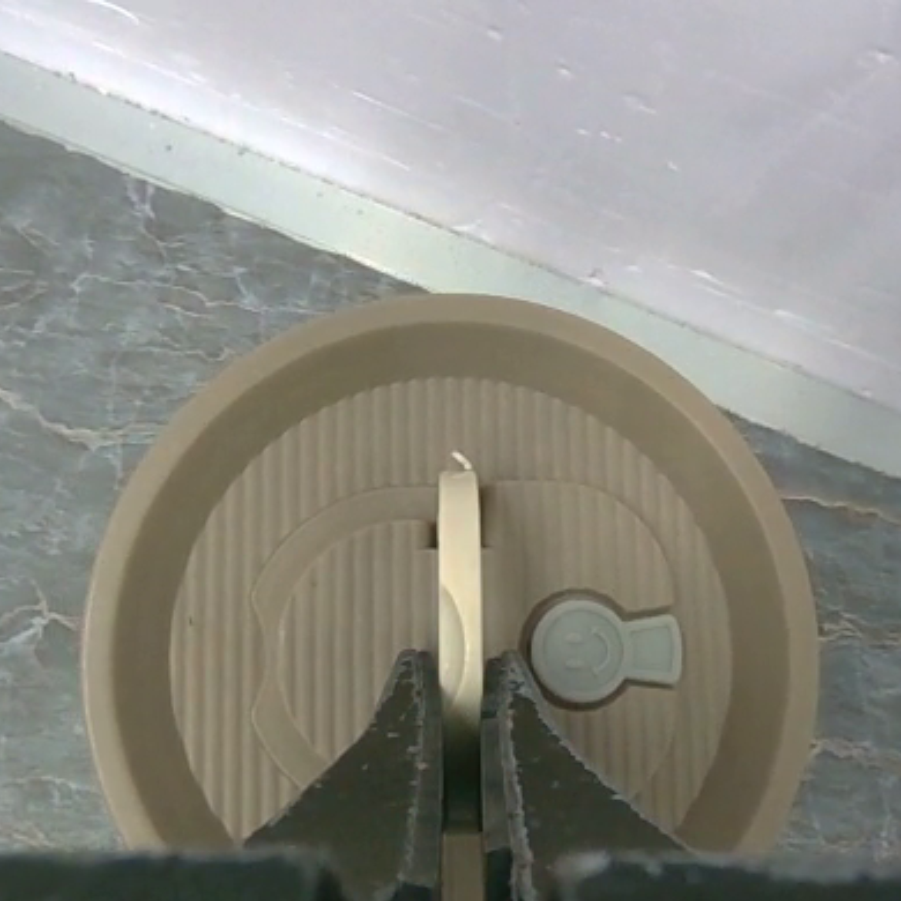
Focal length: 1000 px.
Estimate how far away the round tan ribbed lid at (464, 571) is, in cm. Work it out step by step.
True span ≈ 11.0 cm
Edge pixels: (96, 568), (808, 574)
Span in the image = √((808 − 96)² + (574 − 568)²) = 712 px
Depth = focal length × true span / span in the image = 1000 × 11.0 / 712 = 15.4 cm
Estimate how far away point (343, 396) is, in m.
0.164
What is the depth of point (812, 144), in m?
0.213
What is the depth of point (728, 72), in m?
0.206
